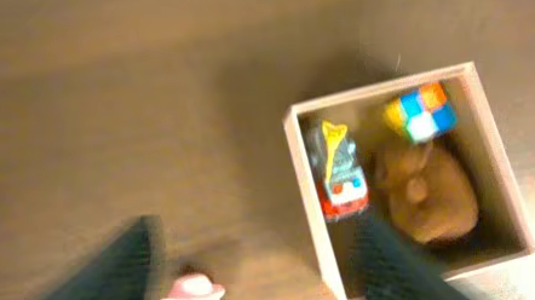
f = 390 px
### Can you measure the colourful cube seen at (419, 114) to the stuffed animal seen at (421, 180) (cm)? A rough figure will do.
8 cm

